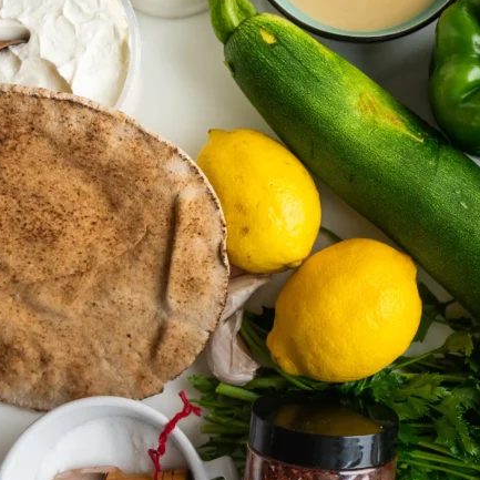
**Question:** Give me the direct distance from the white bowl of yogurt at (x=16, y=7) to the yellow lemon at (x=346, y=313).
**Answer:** Estimated: 8.4 inches.

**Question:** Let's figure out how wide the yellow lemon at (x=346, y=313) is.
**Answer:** My estimate is 2.3 inches.

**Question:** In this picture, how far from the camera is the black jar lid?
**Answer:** Depth: 17.3 inches.

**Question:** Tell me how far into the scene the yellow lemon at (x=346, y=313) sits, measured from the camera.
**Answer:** Depth: 17.7 inches.

